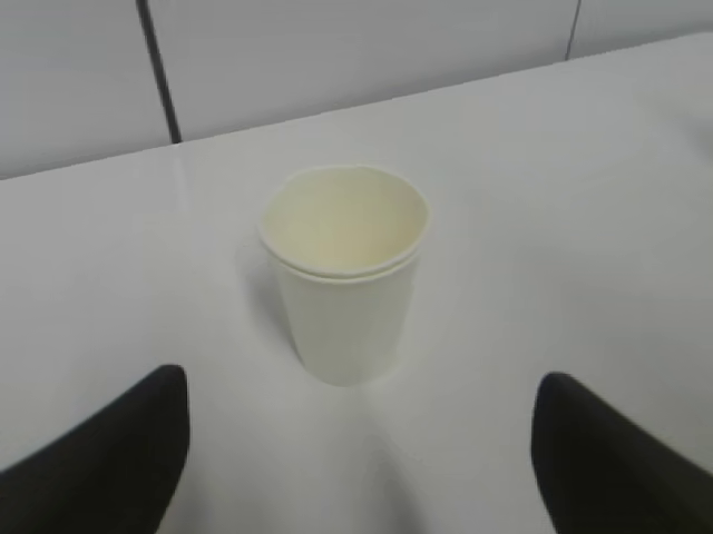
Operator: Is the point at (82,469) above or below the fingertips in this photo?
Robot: In the photo, the point at (82,469) is below the fingertips.
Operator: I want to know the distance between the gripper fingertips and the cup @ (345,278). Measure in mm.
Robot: About 88 mm straight-line.
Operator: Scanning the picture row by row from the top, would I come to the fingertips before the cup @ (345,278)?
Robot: No.
